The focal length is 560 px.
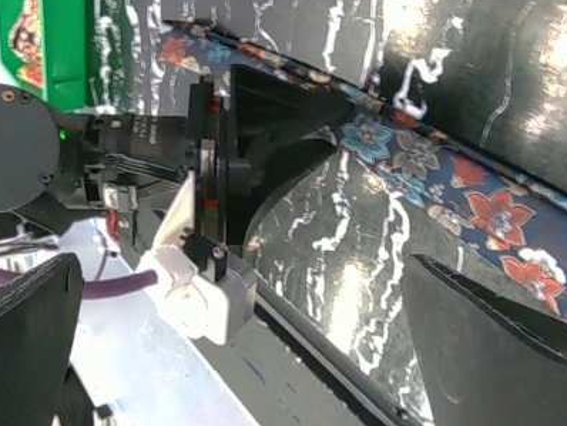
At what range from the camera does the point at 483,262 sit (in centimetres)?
32.3

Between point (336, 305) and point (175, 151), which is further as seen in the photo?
point (336, 305)

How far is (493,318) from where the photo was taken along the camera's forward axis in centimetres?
10.1

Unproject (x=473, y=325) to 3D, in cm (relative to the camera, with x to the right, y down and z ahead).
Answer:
(3.5, 2.1, 10.8)

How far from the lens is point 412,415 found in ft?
1.312

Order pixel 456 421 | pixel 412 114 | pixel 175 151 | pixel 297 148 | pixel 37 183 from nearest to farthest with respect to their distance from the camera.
1. pixel 456 421
2. pixel 37 183
3. pixel 175 151
4. pixel 412 114
5. pixel 297 148

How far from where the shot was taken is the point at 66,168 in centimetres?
25.7

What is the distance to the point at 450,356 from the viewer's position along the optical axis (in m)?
0.120

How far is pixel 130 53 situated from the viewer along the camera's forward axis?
624 mm

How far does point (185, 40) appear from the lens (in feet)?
1.553

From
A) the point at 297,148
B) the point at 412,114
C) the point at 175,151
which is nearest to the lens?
the point at 175,151

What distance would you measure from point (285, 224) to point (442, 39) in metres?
0.206

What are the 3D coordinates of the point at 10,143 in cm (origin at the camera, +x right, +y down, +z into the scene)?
(-12.0, -3.1, 23.5)

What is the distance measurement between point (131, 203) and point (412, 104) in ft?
0.574

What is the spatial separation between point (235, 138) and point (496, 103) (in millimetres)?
137

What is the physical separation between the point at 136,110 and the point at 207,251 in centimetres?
44.0

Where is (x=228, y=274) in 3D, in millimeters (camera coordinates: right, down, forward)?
(-25, 28, 254)

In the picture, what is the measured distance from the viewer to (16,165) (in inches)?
9.28

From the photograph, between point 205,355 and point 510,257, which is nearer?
point 510,257

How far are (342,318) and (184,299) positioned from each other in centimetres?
20.3

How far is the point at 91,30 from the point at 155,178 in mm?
481

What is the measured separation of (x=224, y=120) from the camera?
0.988 feet

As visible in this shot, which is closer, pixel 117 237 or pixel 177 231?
pixel 177 231
